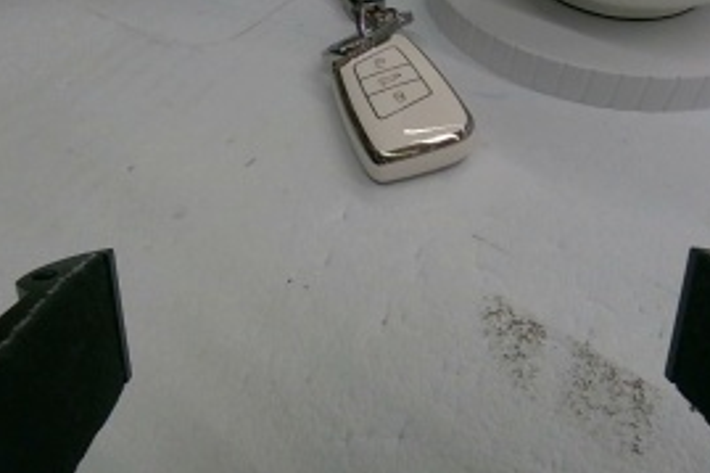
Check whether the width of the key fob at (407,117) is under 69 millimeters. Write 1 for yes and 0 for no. 1
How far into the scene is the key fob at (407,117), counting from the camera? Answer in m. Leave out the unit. 0.196
